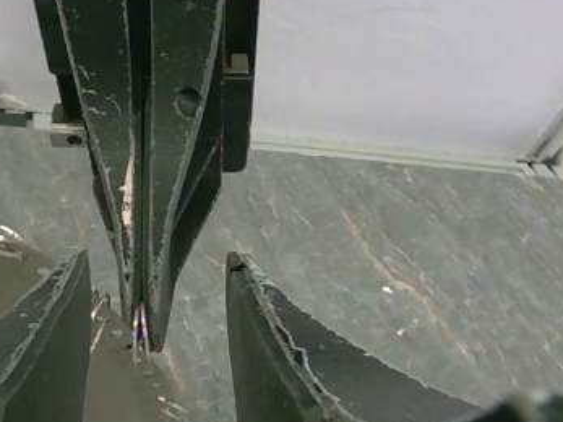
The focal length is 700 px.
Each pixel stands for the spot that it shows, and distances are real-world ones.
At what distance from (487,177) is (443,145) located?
0.340 feet

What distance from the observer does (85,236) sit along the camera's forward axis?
0.608m

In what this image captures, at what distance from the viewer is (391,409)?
0.241 feet

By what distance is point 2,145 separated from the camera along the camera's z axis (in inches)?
25.65

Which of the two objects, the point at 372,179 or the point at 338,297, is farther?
the point at 372,179

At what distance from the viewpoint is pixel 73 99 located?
25.6cm

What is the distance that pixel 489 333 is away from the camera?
0.700m

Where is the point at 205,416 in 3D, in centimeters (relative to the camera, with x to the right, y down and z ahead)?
(-5.9, 15.5, 53.2)

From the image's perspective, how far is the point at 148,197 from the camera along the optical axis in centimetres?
21.8

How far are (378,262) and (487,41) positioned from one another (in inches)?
12.12

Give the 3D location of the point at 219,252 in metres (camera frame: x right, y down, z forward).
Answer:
(-0.059, 0.038, 0.650)

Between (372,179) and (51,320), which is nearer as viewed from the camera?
(51,320)

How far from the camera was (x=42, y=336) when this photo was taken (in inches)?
3.69

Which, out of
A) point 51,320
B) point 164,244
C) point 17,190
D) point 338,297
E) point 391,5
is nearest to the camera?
point 51,320

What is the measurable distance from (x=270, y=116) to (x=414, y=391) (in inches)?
30.89

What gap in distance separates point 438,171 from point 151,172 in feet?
2.226

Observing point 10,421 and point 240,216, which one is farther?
point 240,216

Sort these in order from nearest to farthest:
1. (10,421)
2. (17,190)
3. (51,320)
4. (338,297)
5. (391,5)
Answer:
(10,421), (51,320), (17,190), (338,297), (391,5)

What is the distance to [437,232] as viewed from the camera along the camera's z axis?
2.551ft

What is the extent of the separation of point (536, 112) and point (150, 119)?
823 millimetres

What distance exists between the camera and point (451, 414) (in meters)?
0.075

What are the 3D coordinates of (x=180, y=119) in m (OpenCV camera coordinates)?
(-0.032, -0.029, 0.216)

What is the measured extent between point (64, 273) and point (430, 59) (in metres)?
0.770
